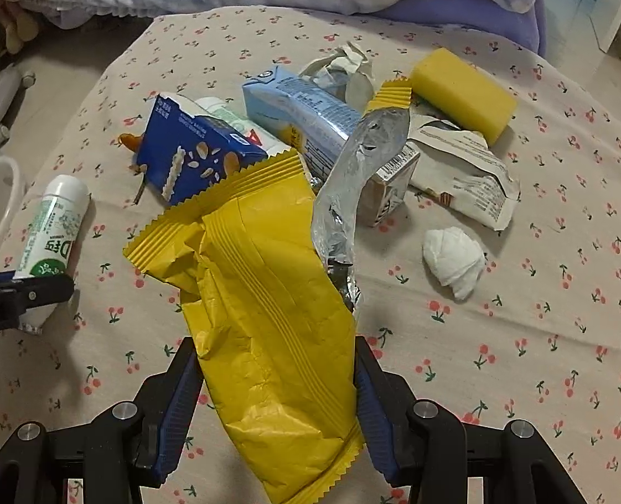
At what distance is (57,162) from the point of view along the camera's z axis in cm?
25.8

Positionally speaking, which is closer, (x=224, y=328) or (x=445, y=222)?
(x=224, y=328)

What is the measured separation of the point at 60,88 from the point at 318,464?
4.047ft

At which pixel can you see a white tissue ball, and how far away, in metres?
(455, 260), 0.184 metres

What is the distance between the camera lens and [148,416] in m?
0.070

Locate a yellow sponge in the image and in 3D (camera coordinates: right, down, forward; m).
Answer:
[466, 97], at (0.124, -0.119, 0.226)

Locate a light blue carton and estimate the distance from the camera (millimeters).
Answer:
[300,113], 190 millimeters

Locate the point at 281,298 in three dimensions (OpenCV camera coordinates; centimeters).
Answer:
(-0.9, 1.4, 10.4)

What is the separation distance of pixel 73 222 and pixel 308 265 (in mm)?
193

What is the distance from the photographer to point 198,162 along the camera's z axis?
0.611 feet

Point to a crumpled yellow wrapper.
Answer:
(267,301)

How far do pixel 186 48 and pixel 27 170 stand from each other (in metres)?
0.703

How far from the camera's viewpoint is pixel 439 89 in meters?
0.232

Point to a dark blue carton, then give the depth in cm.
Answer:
[201, 152], 18.4 cm

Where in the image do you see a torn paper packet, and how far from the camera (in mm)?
(466, 174), 216 mm

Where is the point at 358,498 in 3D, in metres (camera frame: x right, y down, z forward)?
(0.030, 0.132, 0.148)

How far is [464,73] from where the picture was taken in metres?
0.236

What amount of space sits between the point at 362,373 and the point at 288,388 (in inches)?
0.94

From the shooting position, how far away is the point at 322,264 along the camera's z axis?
0.106m

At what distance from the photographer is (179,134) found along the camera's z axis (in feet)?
0.622

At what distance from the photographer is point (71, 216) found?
0.198 m

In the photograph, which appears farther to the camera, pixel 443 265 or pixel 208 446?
pixel 443 265

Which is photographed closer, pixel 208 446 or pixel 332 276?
pixel 332 276
